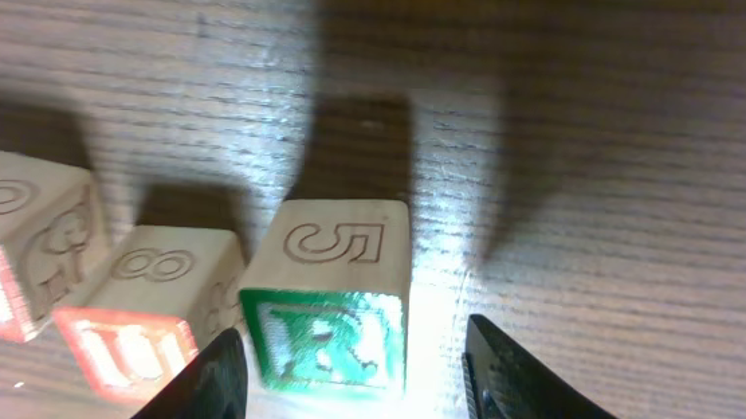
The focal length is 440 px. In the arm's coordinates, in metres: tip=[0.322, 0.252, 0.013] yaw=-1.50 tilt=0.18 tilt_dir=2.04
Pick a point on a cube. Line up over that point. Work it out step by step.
Cube: at (12, 228)
Where the gripper would land: (342, 359)
Gap right in the image ≈ -0.067 m
Gap up in the image ≈ 0.029 m
Image right, in the arm's axes = (cos(yaw), sin(yaw)) = (cos(-1.50), sin(-1.50)) = (0.071, -0.997)
Image up, in the arm's axes = (-sin(yaw), cos(yaw)) = (0.997, 0.071)
Move = gap right × image right + gap up × image up = -0.067 × (0.071, -0.997) + 0.029 × (0.997, 0.071) = (0.024, 0.069) m
Target = tip + move = (0.322, 0.252) + (0.024, 0.069) = (0.346, 0.321) m
Distance to move = √(0.024² + 0.069²) = 0.073 m
Lined up already (within 0.02 m)? 0.073 ≥ 0.02, so no
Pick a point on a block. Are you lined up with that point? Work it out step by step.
Block: at (325, 282)
Where the gripper would land: (342, 359)
Gap right in the image ≈ -0.002 m
Gap up in the image ≈ 0.026 m
Image right, in the arm's axes = (cos(yaw), sin(yaw)) = (cos(-1.50), sin(-1.50)) = (0.071, -0.997)
Image up, in the arm's axes = (-sin(yaw), cos(yaw)) = (0.997, 0.071)
Move = gap right × image right + gap up × image up = -0.002 × (0.071, -0.997) + 0.026 × (0.997, 0.071) = (0.026, 0.004) m
Target = tip + move = (0.322, 0.252) + (0.026, 0.004) = (0.348, 0.256) m
Distance to move = √(0.026² + 0.004²) = 0.026 m
Lined up (within 0.02 m)? 0.026 ≥ 0.02, so no
